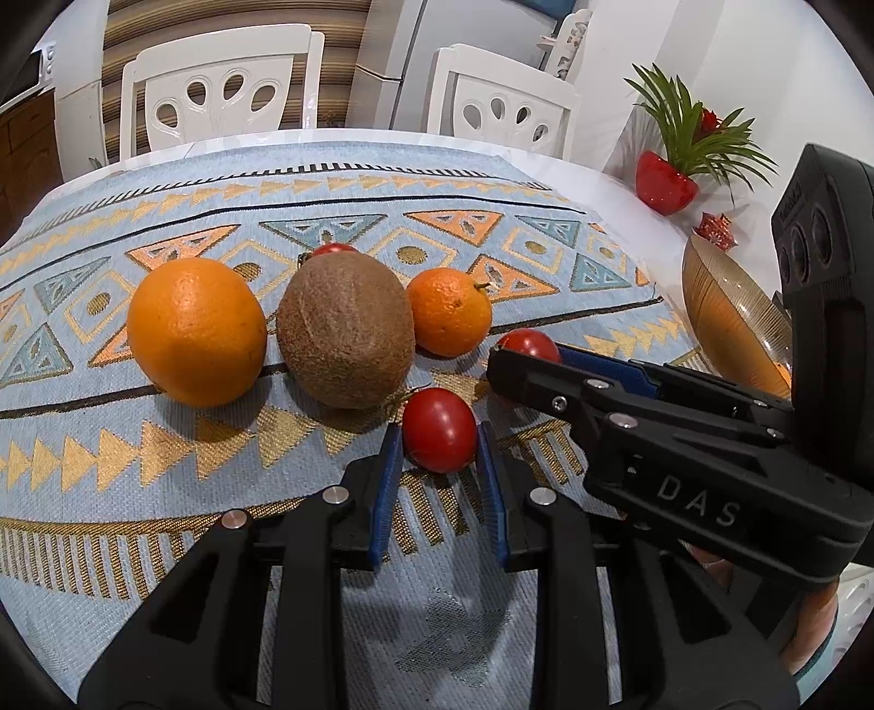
**Question:** Would someone be mistaken to describe the kiwi as bigger than the red tomato near (438,427)?
**Answer:** no

**Question:** With pixel rows counted downward from the top edge, which has the larger row number, the kiwi or the red tomato near (438,427)?
**Answer:** the red tomato

